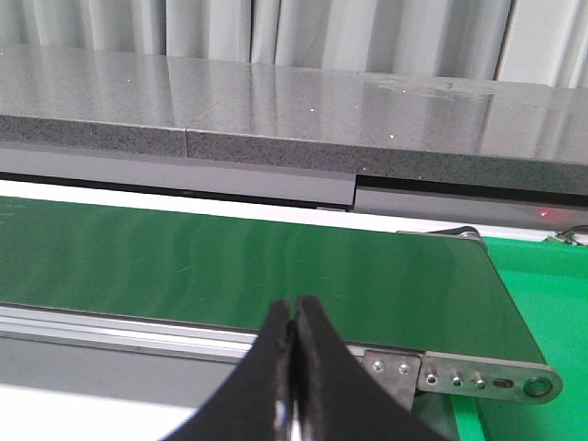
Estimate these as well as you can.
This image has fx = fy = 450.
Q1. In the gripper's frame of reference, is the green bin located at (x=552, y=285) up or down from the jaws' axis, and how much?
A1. 166 mm down

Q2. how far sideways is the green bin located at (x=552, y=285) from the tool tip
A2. 263 mm to the right

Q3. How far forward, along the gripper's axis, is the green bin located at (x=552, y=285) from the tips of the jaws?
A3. 316 mm

